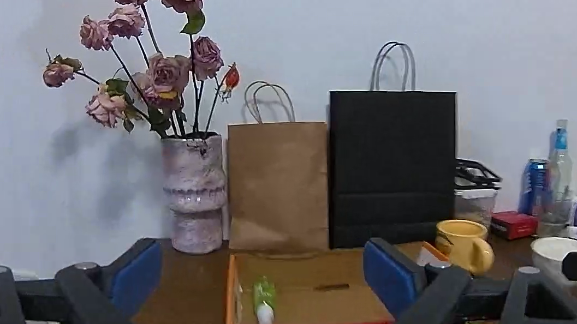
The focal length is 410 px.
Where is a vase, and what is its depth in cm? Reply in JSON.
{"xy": [194, 178], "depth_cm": 78.6}
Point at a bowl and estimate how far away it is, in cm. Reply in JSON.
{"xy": [561, 247], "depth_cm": 57.4}
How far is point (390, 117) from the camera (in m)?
0.77
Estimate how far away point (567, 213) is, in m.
0.73
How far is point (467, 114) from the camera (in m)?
0.86
